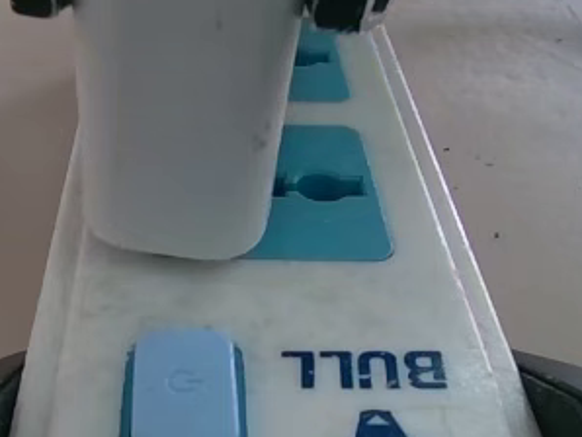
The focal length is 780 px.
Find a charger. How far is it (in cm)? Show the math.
Pixel: (194, 41)
Edges: (77, 53), (293, 53)
Apparent size = 293 - 77 = 216 px
Real size: about 2.4 cm
Distance from the camera = focal length * real size / apparent size = 780 * 2.4 / 216 = 8.7 cm
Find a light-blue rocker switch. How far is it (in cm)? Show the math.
Pixel: (186, 410)
Edges: (124, 408), (243, 408)
Apparent size = 243 - 124 = 119 px
Real size: about 1.2 cm
Distance from the camera = focal length * real size / apparent size = 780 * 1.2 / 119 = 7.9 cm
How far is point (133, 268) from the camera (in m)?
0.10
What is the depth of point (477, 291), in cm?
10.0
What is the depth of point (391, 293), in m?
0.10
